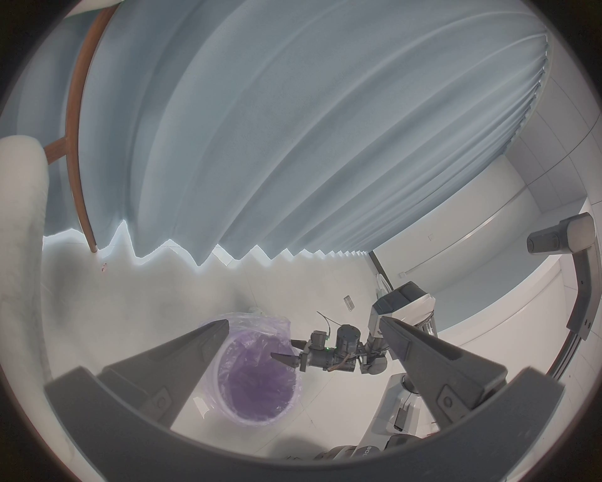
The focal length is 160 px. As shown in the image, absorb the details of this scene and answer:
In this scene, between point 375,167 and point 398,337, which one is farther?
point 375,167

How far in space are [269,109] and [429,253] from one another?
255.6 cm

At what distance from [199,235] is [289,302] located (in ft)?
1.776

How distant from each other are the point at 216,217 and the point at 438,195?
193.2 cm

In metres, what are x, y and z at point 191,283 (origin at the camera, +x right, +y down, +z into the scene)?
(-0.401, 0.155, 0.513)

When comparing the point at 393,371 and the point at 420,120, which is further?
the point at 393,371

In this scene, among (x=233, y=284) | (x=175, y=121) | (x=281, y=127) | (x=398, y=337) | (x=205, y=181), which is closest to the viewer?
(x=398, y=337)

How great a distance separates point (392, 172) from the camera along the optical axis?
0.619 meters

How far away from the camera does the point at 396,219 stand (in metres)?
1.383

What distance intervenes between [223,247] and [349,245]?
1.158m

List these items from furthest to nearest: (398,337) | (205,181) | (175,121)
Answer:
(205,181) > (175,121) > (398,337)

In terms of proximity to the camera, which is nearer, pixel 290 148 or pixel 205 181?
pixel 290 148

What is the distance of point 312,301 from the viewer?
3.034 ft

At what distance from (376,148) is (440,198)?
1687 millimetres

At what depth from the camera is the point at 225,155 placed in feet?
1.002

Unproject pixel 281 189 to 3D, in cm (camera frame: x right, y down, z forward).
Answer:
(-5.9, -15.3, 46.6)

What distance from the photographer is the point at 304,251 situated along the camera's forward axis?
3.832ft

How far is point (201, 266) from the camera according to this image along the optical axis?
578 mm

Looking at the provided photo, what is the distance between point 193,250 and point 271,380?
46.1 centimetres

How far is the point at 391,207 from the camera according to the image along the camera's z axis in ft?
3.342

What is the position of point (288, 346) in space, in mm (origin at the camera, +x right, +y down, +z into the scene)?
(-34, 277, 379)

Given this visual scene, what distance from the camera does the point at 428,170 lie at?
71.6cm

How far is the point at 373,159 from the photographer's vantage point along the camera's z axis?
0.505 m
